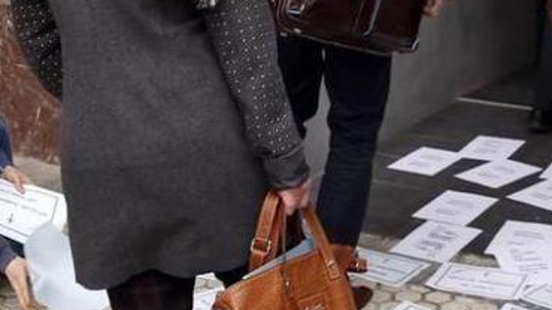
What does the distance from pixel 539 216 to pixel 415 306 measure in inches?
40.7

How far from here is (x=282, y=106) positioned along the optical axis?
2.34 meters

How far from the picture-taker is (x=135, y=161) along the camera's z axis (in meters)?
2.29

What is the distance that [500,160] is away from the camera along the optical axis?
559cm

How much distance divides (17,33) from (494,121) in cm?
408

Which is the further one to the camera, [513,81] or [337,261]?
[513,81]

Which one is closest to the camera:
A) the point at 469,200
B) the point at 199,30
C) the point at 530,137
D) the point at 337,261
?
the point at 199,30

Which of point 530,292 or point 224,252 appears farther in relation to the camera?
point 530,292

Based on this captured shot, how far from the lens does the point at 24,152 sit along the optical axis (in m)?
5.91

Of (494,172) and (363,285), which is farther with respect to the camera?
(494,172)

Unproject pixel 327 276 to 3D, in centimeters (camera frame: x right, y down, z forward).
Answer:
(11, 25, 243)

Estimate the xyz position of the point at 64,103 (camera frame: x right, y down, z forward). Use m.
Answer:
(-0.44, -0.11, 2.39)

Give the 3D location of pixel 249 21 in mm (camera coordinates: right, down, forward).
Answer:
(-51, -261, 2262)

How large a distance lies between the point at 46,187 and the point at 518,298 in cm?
243

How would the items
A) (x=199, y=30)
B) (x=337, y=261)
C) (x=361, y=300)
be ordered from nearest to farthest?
(x=199, y=30)
(x=337, y=261)
(x=361, y=300)

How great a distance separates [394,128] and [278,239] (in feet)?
12.2

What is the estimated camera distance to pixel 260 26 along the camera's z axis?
228 cm

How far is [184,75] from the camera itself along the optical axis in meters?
2.28

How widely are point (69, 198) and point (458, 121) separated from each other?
13.6 feet

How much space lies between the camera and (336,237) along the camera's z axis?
154 inches

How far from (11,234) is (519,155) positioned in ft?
9.32

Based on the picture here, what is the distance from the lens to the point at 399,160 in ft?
18.5

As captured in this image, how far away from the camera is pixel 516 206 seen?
4944mm
